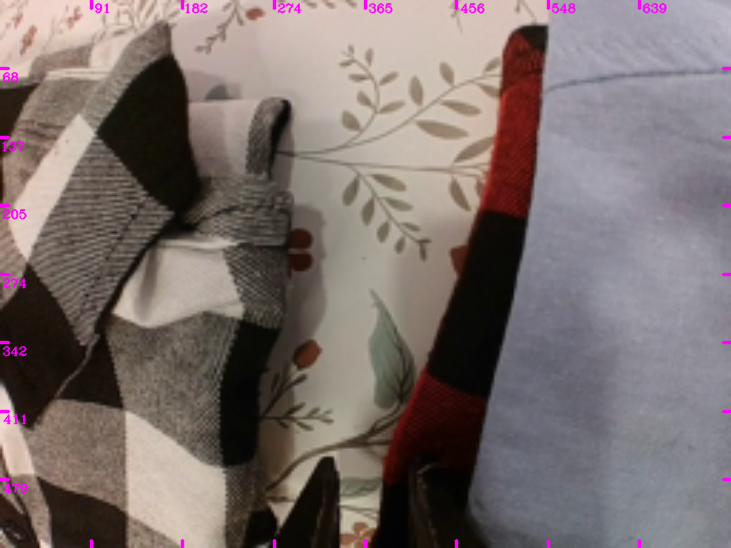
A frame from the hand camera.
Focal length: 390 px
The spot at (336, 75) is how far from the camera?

9.9 cm

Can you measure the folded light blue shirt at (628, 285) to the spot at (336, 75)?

8.9 cm

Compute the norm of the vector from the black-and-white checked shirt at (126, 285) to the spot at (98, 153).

3.0 cm

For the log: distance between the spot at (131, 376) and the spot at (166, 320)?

2.7 cm

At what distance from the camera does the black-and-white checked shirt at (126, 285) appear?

7.0 cm

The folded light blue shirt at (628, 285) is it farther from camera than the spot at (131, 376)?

nope

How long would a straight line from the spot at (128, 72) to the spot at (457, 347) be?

9.3 cm

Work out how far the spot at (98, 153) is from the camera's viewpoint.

6.8 cm

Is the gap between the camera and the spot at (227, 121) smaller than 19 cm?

yep

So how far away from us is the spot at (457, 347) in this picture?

7.7 cm

